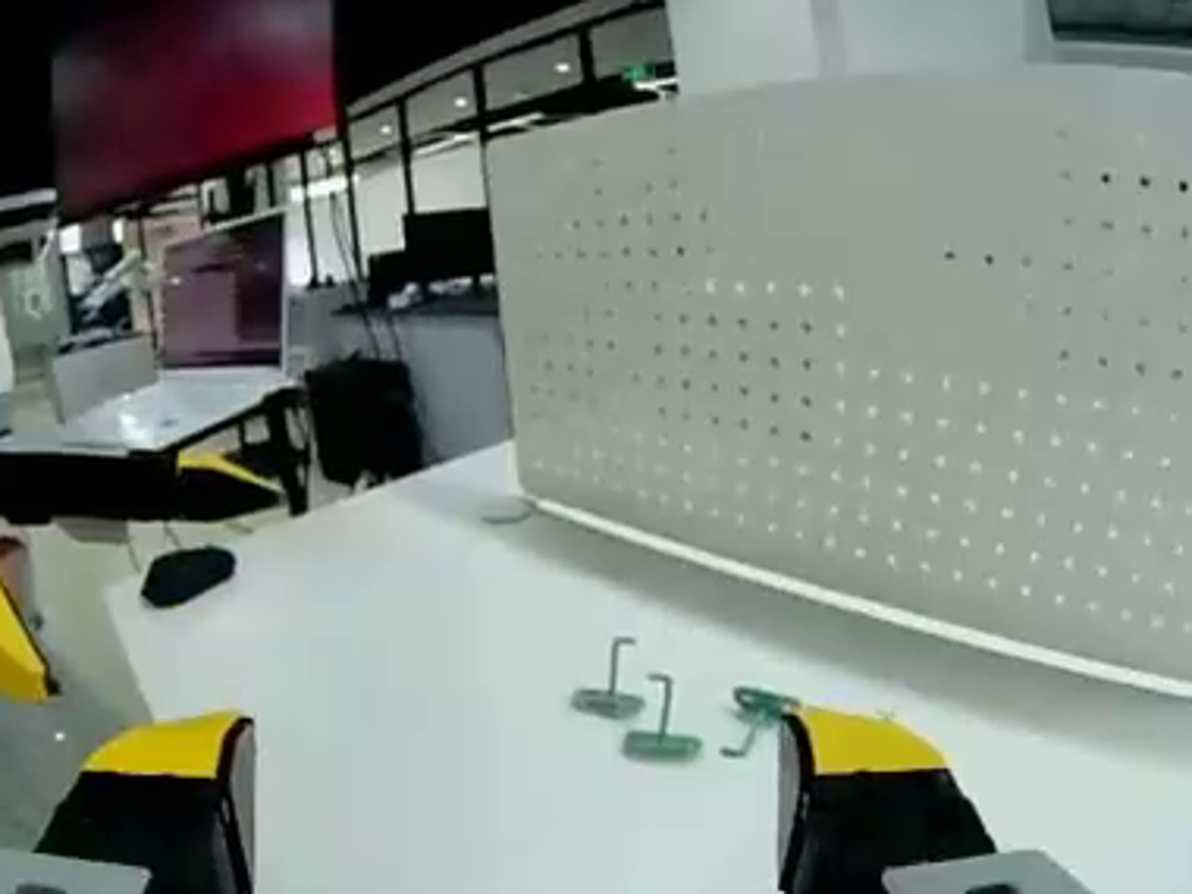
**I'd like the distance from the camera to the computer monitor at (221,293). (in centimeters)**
That's 92 centimeters.

